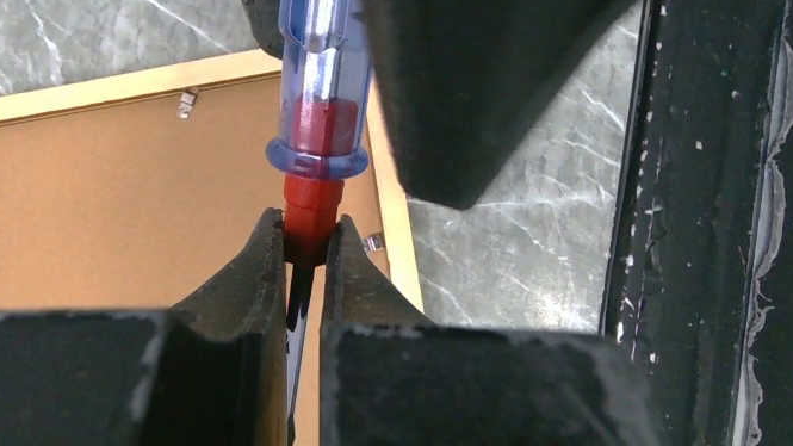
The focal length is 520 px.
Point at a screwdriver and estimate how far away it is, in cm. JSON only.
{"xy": [315, 150], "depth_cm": 11.2}
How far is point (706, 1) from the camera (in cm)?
28.6
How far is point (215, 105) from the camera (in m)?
0.30
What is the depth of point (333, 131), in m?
0.11
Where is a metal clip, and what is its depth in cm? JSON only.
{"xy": [189, 94], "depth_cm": 30.6}
